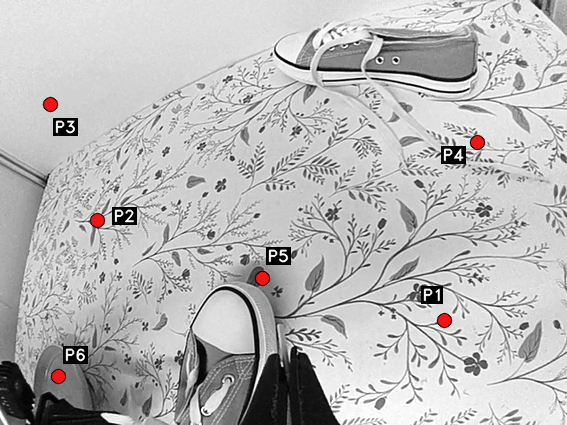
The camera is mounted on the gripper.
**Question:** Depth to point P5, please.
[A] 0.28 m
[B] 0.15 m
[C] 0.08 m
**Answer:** [A]

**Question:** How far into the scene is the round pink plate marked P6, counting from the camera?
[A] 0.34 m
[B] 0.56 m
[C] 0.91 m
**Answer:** [A]

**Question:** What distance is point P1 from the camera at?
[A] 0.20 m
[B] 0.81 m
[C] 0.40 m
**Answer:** [A]

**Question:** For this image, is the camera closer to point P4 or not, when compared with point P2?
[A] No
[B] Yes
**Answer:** [B]

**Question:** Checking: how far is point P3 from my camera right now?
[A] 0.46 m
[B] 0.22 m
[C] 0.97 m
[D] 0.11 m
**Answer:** [A]

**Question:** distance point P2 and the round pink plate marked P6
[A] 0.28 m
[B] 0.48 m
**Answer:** [A]

